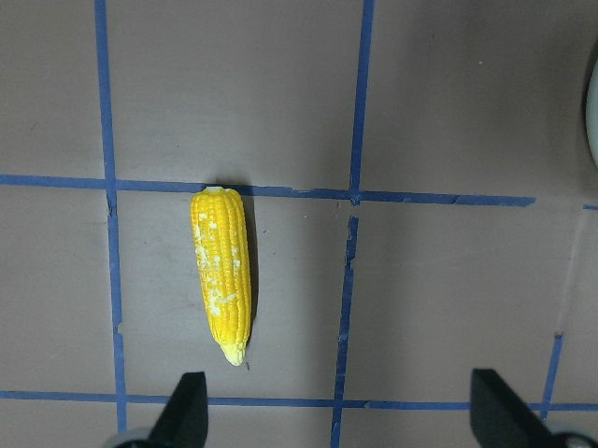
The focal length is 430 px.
In this wrist-cam shot, is the corn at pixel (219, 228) on the left or the right side of the fingers?
[1] left
[2] right
Answer: [1] left
What is the remaining forward travel for the fingers to reach the corn?
[1] 23 cm
[2] 33 cm
Answer: [1] 23 cm
wrist camera vertical offset from the tool axis to the corn
[1] up by 3 cm
[2] down by 3 cm
Answer: [1] up by 3 cm
